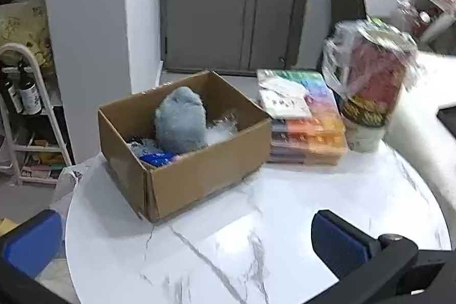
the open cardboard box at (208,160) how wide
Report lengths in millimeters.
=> Around 242 mm.
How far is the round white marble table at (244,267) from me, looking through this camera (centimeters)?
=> Around 44.5 cm.
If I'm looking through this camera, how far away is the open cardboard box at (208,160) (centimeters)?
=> Around 48.3 cm.
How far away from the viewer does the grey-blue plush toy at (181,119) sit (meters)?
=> Around 0.548 m.
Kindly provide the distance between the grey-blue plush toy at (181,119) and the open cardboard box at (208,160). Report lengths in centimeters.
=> Around 9.1 cm.
